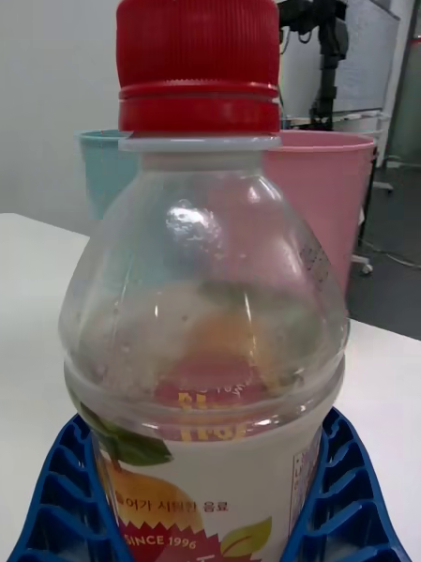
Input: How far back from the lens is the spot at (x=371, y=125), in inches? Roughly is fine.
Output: It's 158 in away.
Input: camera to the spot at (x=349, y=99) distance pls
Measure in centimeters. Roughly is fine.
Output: About 339 cm.
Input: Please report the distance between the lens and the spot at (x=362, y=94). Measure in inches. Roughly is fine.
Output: The depth is 144 in.
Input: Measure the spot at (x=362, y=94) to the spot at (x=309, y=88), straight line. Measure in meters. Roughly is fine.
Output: Approximately 0.89 m.
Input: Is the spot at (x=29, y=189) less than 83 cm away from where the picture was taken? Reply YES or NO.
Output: NO
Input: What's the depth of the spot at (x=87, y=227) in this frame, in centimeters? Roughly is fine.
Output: I'd say 176 cm.
